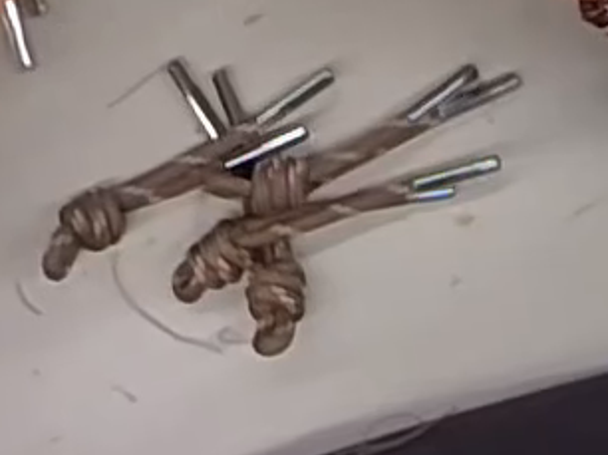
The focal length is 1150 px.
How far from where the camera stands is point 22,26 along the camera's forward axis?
0.321 m

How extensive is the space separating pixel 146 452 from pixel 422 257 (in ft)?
0.317

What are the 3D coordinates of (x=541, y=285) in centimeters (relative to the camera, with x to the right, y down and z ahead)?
(6.8, 1.6, 32.9)

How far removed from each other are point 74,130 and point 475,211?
116 millimetres

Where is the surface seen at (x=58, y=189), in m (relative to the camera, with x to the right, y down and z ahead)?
(-0.069, -0.011, 0.328)

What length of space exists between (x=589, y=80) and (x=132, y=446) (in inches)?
6.58

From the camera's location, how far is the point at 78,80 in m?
0.326

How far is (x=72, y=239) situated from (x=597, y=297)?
148mm

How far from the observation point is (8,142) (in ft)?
1.067

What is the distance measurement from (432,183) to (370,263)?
0.030 m

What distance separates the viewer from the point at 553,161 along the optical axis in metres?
0.328

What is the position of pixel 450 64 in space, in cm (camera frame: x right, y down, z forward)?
(4.2, -4.6, 32.7)

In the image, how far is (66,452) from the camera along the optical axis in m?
0.331

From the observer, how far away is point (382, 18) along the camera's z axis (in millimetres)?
325

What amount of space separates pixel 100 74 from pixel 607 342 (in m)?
0.163

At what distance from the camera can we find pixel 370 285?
330 mm

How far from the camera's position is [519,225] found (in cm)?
32.8

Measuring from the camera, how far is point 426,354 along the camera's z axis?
1.081 feet
